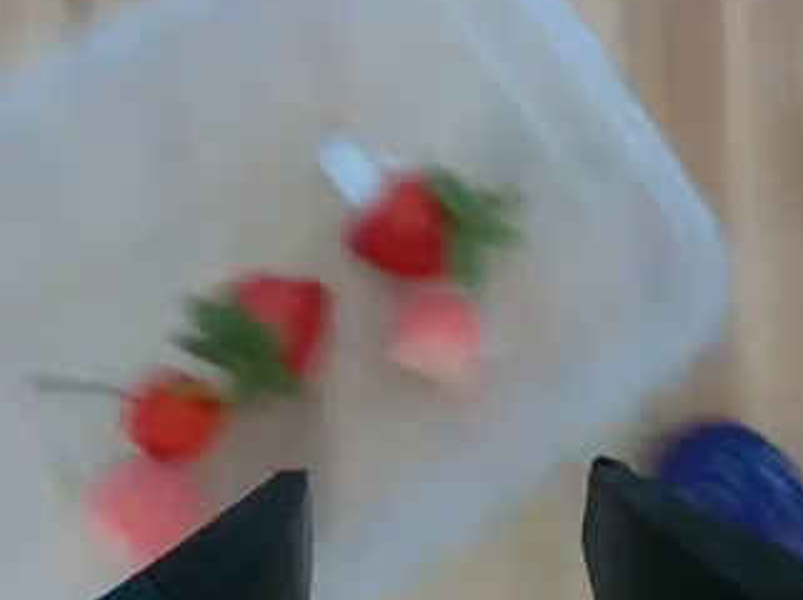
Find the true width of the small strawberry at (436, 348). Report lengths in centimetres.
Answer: It's about 2.6 centimetres across.
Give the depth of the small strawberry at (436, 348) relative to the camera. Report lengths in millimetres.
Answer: 220 millimetres or so.
